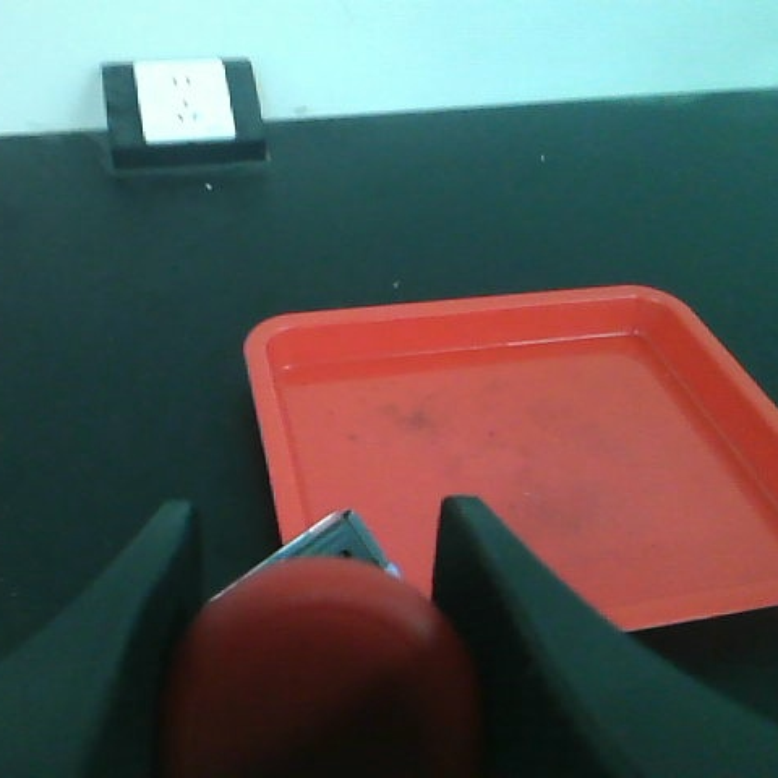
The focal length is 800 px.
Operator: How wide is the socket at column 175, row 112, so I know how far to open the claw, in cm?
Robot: approx. 14.3 centimeters
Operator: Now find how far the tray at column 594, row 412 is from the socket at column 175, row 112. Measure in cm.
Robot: approx. 47.0 centimeters
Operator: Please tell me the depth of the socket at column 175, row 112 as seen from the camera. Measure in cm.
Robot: approx. 75.7 centimeters
